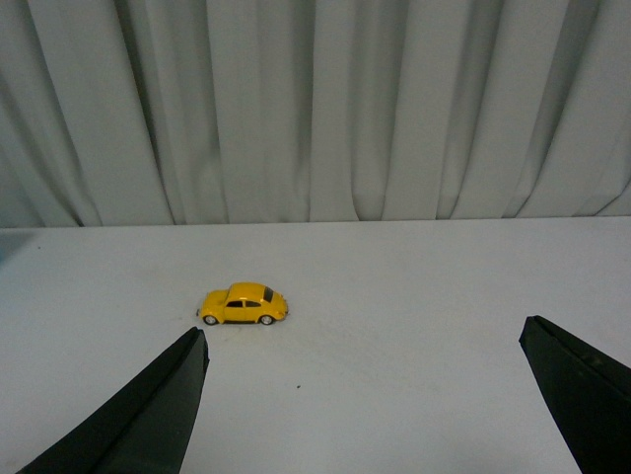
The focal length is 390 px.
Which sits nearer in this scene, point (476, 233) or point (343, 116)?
point (343, 116)

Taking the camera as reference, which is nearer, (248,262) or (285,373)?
(285,373)

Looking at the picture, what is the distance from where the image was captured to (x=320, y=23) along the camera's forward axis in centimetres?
48.7

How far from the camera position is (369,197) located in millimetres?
645

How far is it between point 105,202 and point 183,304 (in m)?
0.25

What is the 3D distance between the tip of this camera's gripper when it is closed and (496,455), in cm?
31.8

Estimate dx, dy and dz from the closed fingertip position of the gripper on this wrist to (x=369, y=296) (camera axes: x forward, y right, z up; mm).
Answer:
(424, 63, -51)

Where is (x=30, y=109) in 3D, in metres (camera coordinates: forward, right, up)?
(0.556, -0.409, 0.190)

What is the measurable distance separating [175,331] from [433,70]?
47.5 cm

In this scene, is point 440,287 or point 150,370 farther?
point 440,287

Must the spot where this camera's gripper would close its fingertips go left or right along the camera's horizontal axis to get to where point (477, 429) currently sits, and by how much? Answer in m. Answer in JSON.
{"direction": "right", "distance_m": 0.139}

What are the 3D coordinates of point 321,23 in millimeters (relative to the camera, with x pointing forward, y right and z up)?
(487, 8, 273)

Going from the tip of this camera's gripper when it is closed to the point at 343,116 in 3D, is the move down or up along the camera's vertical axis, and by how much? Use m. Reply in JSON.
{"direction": "up", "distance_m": 0.201}

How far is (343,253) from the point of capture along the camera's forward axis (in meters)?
0.63

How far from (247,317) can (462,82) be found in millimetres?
436

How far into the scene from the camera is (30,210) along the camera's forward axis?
0.64 metres

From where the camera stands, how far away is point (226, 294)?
0.47 m

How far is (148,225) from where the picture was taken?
2.158ft

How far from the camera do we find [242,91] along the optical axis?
21.04 inches

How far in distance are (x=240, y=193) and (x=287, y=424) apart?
370mm

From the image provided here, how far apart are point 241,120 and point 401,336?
14.31 inches

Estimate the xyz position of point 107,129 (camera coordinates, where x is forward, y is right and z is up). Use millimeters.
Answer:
(559, -298, 160)

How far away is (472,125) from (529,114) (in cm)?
7.7

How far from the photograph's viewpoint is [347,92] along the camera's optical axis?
54.0 centimetres

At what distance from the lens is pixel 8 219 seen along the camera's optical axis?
649 mm

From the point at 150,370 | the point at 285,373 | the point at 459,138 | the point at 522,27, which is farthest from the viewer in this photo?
the point at 459,138

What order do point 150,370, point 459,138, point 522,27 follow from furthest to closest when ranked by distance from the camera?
point 459,138
point 522,27
point 150,370
